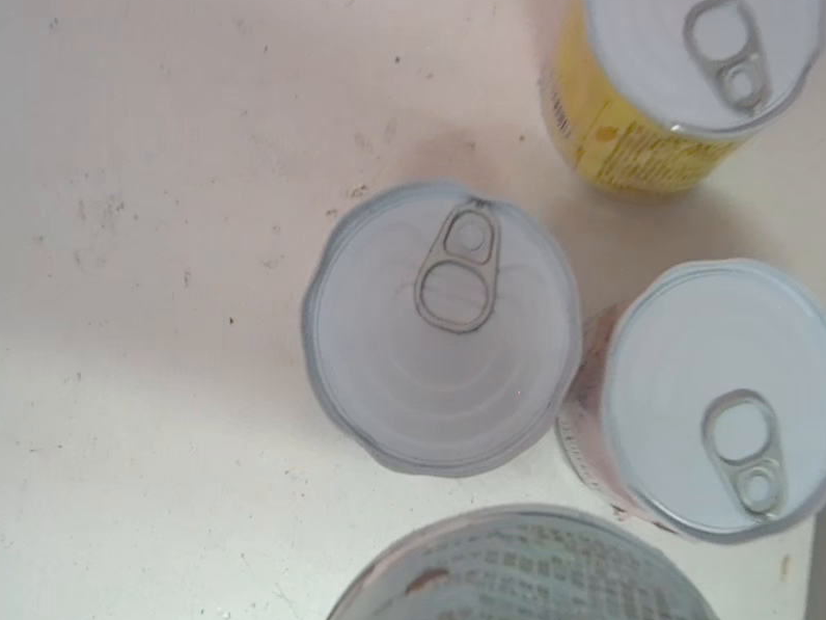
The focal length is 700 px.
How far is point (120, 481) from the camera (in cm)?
23.0
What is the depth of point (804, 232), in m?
0.267
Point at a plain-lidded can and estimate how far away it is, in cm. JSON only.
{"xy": [442, 294], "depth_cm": 18.7}
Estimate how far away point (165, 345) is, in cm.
23.4
